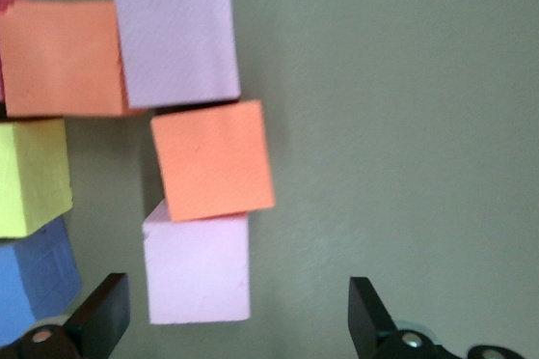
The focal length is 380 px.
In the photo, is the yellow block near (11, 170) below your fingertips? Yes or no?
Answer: no
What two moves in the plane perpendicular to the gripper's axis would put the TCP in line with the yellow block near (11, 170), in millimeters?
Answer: left: 124 millimeters, up: 51 millimeters
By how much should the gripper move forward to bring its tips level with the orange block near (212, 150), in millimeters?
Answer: approx. 42 millimeters
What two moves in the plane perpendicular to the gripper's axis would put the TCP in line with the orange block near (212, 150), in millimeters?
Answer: left: 17 millimeters, up: 61 millimeters
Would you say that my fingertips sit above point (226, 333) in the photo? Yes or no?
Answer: yes
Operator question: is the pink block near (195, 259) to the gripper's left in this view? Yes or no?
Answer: yes
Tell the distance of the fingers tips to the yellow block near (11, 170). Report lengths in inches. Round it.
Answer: approx. 5 inches
